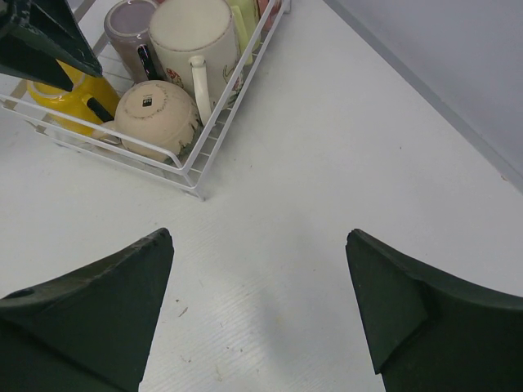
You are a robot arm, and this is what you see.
In image coordinates, must the yellow cup at pixel 91,102 move up or down to reach the dish rack at pixel 185,173?
down
Is the claw currently positioned right of the dish rack at pixel 185,173?
yes
From the camera's view, to reach the dish rack at pixel 185,173, which way must the yellow cup at pixel 91,102 travel horizontally?
right
